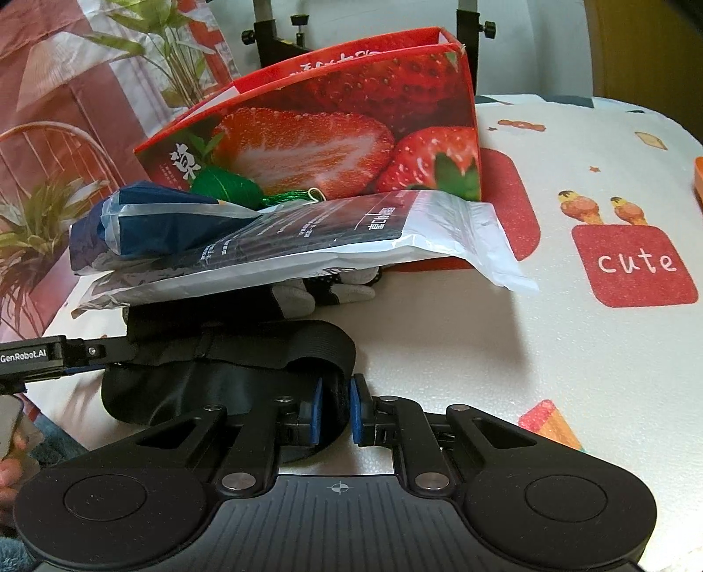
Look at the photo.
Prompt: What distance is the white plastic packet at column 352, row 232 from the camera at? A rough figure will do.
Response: around 14 cm

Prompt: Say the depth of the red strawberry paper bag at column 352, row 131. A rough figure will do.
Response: around 21 cm

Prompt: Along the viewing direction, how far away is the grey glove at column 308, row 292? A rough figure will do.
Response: around 19 cm

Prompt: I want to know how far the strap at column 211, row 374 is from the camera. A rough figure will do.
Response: around 17 cm

